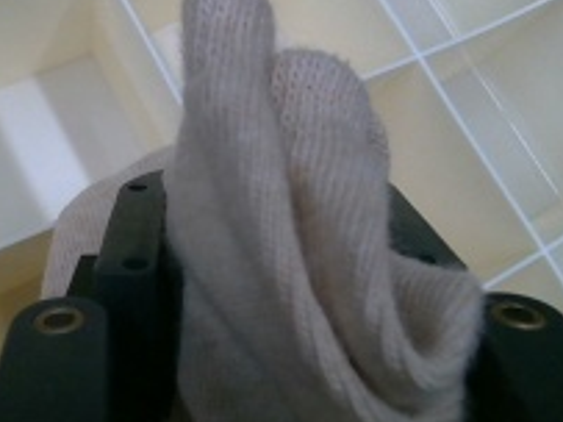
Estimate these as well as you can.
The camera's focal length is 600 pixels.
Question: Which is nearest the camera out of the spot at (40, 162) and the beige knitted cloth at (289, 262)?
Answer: The beige knitted cloth at (289, 262).

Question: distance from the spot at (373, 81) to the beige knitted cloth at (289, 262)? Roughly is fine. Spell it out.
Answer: Four inches.

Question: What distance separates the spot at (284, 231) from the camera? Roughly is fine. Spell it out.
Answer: Three inches.

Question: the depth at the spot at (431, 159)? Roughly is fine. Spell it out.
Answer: Seven inches.

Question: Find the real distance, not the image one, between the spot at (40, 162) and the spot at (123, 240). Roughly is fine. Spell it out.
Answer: Four inches.

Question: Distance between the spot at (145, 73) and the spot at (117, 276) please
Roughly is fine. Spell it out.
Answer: Three inches.

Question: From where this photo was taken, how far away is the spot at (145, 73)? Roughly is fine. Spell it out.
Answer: Six inches.

